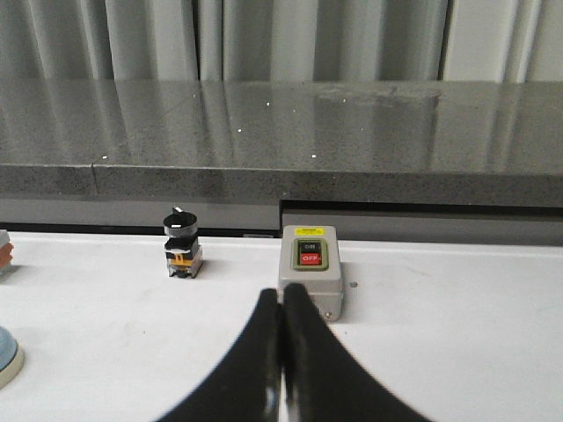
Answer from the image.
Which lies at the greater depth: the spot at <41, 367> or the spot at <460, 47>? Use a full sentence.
Out of the spot at <41, 367> and the spot at <460, 47>, the one further from the camera is the spot at <460, 47>.
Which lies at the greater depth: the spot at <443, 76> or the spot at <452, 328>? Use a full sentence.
Out of the spot at <443, 76> and the spot at <452, 328>, the one further from the camera is the spot at <443, 76>.
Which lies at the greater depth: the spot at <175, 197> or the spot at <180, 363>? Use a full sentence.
Out of the spot at <175, 197> and the spot at <180, 363>, the one further from the camera is the spot at <175, 197>.
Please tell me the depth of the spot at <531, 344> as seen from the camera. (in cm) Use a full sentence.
The distance between the camera and the spot at <531, 344> comes out to 37.7 centimetres.
